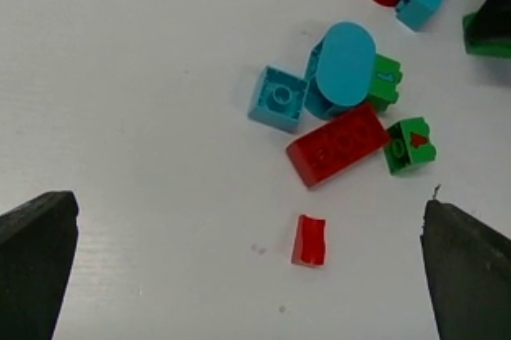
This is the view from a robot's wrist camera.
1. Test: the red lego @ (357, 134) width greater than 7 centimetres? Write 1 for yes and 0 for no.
0
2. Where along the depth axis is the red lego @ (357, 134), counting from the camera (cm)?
42.9
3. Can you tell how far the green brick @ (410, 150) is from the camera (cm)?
42.4
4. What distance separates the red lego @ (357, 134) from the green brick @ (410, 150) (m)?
0.037
